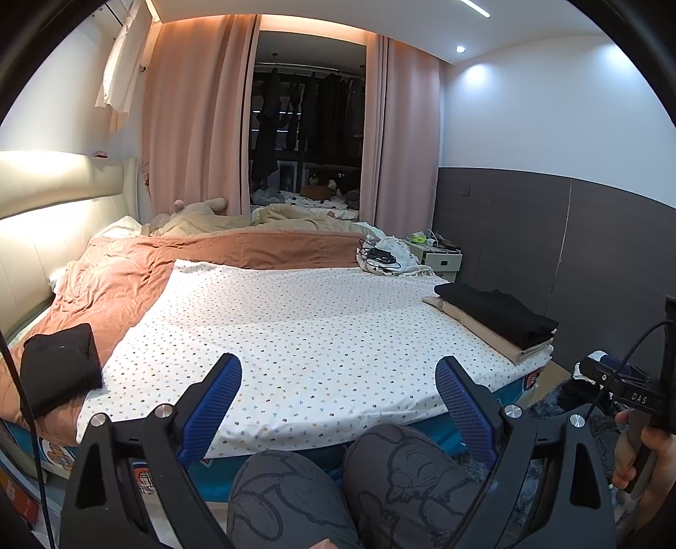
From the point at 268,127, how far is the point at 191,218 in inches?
48.60

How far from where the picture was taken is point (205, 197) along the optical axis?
163.2 cm

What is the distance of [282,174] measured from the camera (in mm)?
2468

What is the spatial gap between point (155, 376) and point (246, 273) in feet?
2.139

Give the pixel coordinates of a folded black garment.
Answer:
[59, 368]

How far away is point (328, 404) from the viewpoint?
1.396 feet

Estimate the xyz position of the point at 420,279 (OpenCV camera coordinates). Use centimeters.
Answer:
(39.3, -2.6, 116.0)

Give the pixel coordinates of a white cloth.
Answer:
[382,256]

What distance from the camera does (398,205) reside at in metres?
2.005

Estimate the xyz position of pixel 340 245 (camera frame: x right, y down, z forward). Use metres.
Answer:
(0.025, -0.190, 1.250)

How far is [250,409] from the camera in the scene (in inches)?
15.40

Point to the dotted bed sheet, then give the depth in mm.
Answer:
[296,334], 647 mm

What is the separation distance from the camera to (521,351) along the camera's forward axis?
54.1 centimetres

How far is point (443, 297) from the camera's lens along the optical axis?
83.9 centimetres

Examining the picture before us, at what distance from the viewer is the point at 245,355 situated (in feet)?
1.791

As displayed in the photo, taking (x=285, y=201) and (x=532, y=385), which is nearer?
(x=532, y=385)

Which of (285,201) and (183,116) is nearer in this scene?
(183,116)

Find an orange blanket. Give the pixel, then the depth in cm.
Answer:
(140,270), 81.5 cm

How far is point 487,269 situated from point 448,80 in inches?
74.80

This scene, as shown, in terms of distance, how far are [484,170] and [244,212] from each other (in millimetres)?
1870

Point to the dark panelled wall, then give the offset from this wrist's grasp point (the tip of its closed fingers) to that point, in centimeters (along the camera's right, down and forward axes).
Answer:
(528,237), offset (129.8, -35.6, 124.5)

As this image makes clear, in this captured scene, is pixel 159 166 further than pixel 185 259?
Yes
